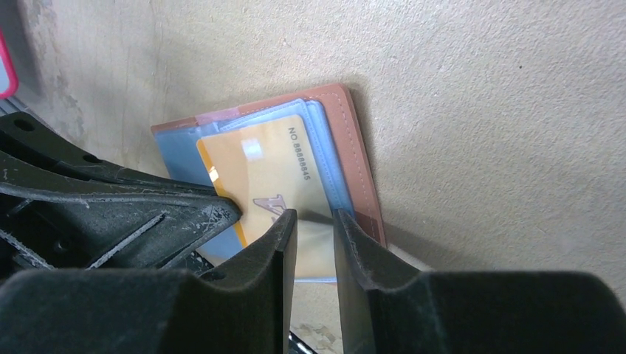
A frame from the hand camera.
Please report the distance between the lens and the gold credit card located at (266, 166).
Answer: 15.0 cm
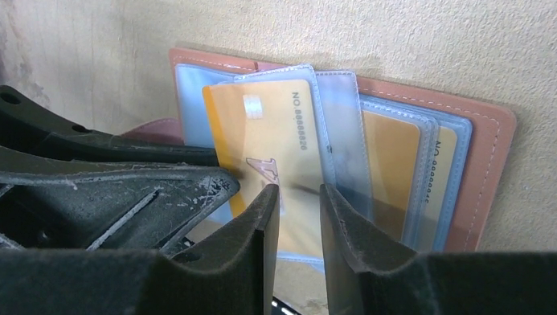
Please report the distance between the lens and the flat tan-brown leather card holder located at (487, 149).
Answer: 10.3 cm
